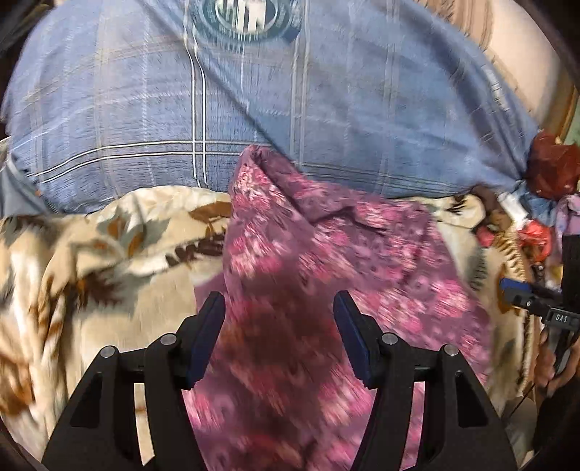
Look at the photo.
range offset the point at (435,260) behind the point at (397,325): 0.04 metres
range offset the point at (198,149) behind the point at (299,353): 0.08 metres
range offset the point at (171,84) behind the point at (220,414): 0.07 metres
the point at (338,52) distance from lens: 0.22 metres
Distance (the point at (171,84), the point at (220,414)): 0.37 metres
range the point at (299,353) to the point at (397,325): 0.12 metres
